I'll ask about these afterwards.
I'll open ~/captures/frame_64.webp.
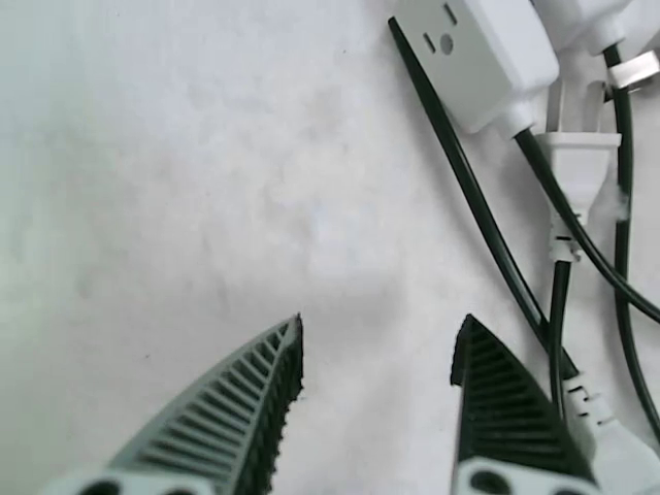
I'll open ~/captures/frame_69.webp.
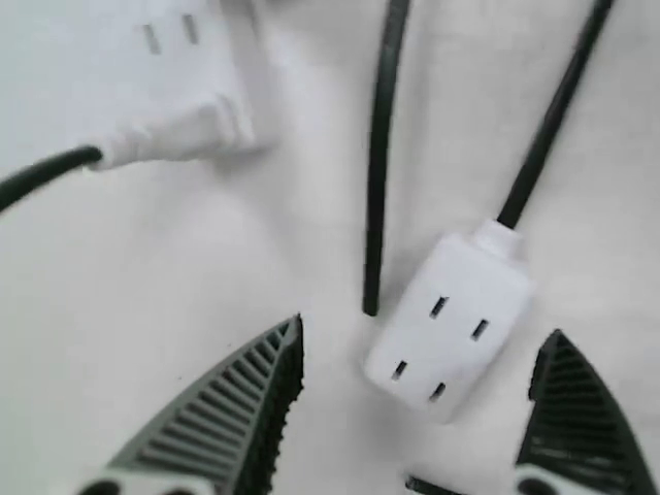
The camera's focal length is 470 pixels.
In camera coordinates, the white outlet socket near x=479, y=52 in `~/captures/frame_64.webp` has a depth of 5 in.
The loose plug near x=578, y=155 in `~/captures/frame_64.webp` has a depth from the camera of 5 in.
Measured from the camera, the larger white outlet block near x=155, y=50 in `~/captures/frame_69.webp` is 5 in away.
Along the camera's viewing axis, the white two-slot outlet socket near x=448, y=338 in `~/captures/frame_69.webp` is 5 in out.
